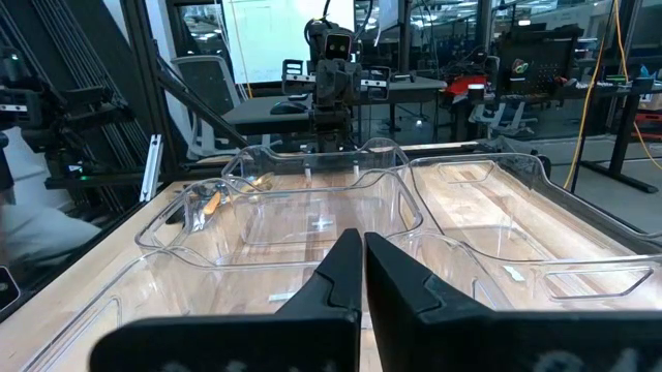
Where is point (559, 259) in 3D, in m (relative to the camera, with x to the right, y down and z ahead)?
(0.269, 0.091, 0.402)

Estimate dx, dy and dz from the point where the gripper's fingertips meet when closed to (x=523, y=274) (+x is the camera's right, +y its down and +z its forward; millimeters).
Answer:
(202, 84, 270)

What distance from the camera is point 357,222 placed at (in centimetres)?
51.8

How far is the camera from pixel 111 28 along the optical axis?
9.135ft

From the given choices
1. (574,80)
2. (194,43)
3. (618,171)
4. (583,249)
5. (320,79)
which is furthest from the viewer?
(194,43)

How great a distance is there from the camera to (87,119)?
2.413 ft

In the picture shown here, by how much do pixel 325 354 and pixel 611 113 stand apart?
4.304 metres

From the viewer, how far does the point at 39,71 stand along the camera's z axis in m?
2.236

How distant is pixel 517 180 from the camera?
0.643 m

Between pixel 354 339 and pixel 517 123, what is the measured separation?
12.240 ft

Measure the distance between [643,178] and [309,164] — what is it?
3.203 meters

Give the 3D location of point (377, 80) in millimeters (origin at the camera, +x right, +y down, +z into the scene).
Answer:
(69, -186, 591)

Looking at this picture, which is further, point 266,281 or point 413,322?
point 266,281

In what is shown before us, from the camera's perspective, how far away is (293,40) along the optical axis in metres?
2.954

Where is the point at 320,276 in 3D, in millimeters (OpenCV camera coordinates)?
(-4, 20, 71)

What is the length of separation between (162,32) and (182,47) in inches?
9.18

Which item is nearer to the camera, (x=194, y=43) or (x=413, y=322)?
(x=413, y=322)

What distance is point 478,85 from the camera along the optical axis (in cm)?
227.6

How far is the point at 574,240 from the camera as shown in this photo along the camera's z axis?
0.439 m

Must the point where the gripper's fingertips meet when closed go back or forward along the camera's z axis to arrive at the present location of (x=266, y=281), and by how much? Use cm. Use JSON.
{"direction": "forward", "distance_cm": 28.0}

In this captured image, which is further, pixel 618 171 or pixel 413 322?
pixel 618 171

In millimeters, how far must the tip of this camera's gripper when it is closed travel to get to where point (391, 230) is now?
387

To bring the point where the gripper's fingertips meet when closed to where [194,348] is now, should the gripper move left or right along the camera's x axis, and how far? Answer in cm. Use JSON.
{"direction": "left", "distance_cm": 2.5}

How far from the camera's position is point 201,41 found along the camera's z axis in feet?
11.056

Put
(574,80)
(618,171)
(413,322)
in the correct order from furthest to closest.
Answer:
(618,171) > (574,80) > (413,322)

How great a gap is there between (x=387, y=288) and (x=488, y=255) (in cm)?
39.1

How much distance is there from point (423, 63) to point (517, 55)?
5.079 ft
